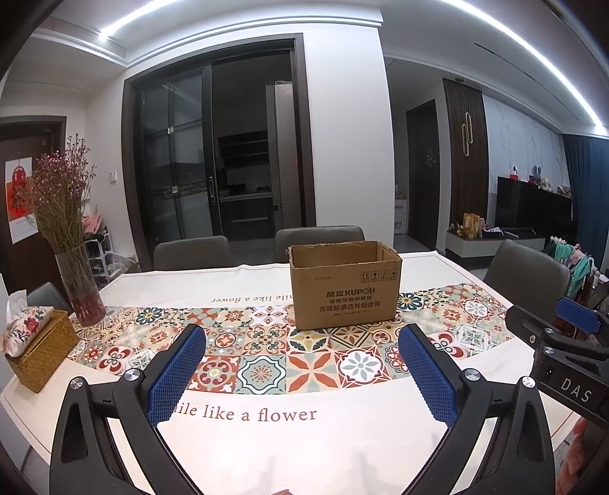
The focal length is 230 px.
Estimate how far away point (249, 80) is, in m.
2.430
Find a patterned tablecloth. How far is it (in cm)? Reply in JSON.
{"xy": [266, 358], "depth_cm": 42.6}
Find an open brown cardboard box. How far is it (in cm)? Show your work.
Location: (345, 286)
Opposite edges: (291, 288), (400, 277)
Apparent size = √((400 − 291)² + (288 − 277)²) = 110 px
Physical size ≈ 22.9 cm
Distance = focal length × physical size ÷ apparent size = 230 × 22.9 ÷ 110 = 47.9 cm
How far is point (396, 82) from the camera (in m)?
2.523
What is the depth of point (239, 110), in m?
3.100
